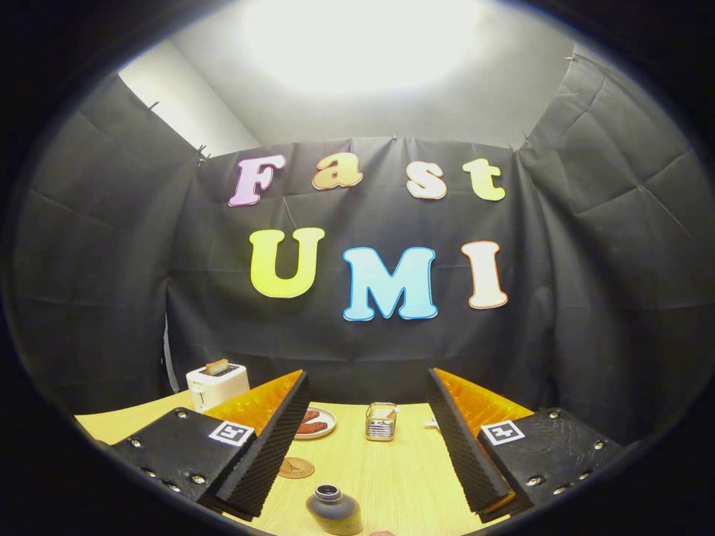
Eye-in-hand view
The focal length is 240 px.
- the depth at the point at (234, 187) (cm)? Tell me briefly.
- About 110.4 cm.
- Depth-wise, which is further back, the point at (233, 205) or the point at (401, 345)? Tell me briefly.
- The point at (233, 205) is farther.
- How far is it from the point at (249, 278) over to the point at (319, 450) (cm)? Tell me briefly.
- Looks like 77.4 cm.
- Say the depth of the point at (355, 263). Answer in cm. Tell me briefly.
- The depth is 89.6 cm.
- what depth is the point at (509, 166) at
Answer in cm. Tell me briefly.
- Maybe 93.9 cm.
- What distance separates the point at (249, 278) from the camera (cm)? Tell me briefly.
- Depth: 94.7 cm.
